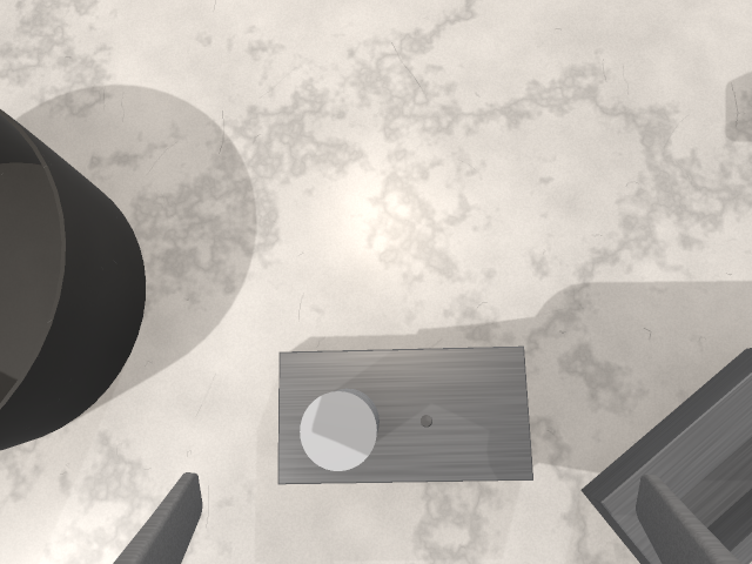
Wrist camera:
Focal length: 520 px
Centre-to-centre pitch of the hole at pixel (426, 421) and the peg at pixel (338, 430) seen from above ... 0.029m
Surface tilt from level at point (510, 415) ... 0°
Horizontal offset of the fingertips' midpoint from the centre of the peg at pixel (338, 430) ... 0.024m
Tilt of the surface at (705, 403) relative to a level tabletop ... 89°
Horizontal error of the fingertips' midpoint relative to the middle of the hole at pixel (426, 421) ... 0.012m
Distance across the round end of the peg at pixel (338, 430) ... 0.023m
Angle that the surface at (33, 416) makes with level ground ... 85°
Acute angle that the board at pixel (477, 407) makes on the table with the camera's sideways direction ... 1°
